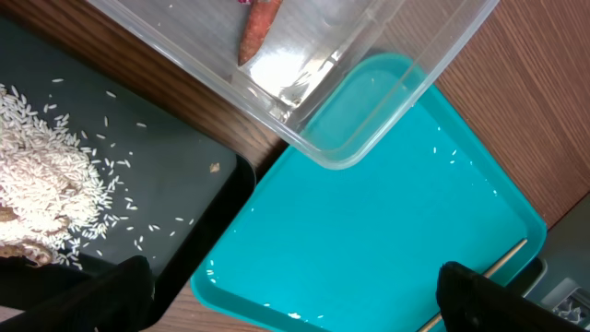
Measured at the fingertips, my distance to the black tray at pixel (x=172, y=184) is 189 millimeters.
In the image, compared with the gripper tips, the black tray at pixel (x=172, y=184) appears higher.
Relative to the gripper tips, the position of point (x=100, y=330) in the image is lower.
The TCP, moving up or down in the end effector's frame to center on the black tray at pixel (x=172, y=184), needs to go 52 millimeters down.
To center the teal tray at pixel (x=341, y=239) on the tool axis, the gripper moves 51 millimeters right and 145 millimeters down.
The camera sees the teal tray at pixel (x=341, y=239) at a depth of 331 millimeters.
